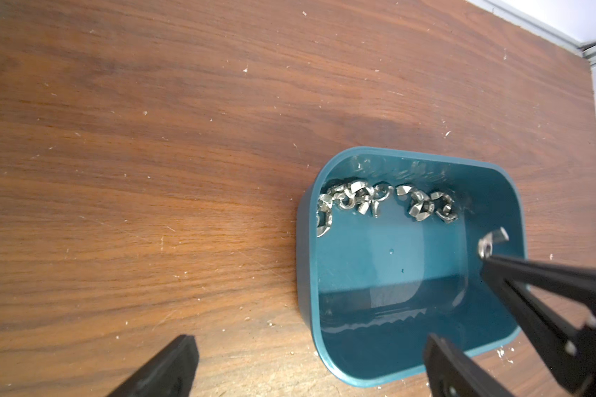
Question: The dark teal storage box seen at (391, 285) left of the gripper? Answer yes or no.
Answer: no

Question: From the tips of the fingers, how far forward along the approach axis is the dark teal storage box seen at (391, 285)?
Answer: 13.3 cm along the approach axis.

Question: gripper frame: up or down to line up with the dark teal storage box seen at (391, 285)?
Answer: Move down.

